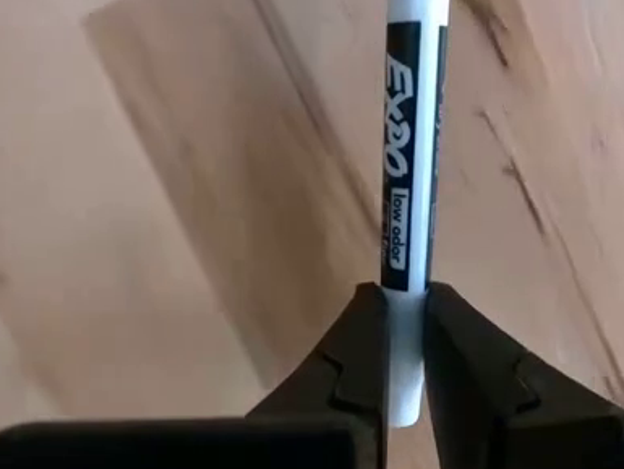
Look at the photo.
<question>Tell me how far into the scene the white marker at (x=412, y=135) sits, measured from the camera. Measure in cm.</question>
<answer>Roughly 8.9 centimeters</answer>
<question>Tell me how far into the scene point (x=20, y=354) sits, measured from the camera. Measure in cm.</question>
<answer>Roughly 14.1 centimeters</answer>
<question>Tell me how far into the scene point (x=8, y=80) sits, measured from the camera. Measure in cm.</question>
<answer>Roughly 12.7 centimeters</answer>
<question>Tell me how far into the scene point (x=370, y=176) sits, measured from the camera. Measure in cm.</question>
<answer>Roughly 12.2 centimeters</answer>
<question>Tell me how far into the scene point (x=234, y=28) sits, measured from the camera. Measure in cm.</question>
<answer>Roughly 11.8 centimeters</answer>
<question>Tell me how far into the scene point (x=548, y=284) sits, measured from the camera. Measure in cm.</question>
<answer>Roughly 12.2 centimeters</answer>
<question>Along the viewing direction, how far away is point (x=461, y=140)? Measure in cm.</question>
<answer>Roughly 11.8 centimeters</answer>
